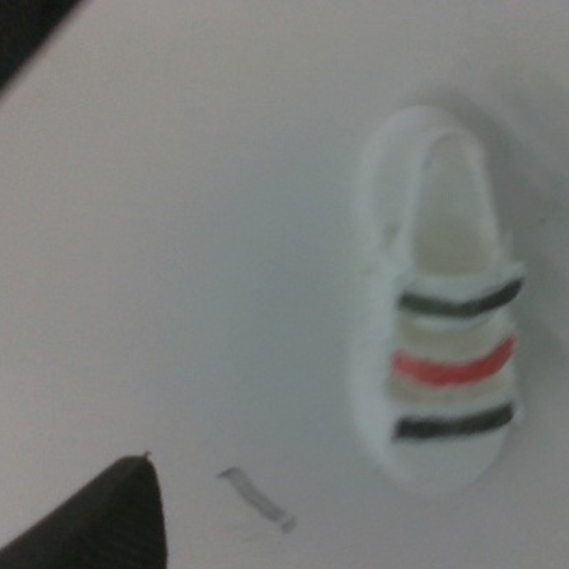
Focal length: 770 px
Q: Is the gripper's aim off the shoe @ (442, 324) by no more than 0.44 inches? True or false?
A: False
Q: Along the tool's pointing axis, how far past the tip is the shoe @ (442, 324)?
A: 11.3 centimetres
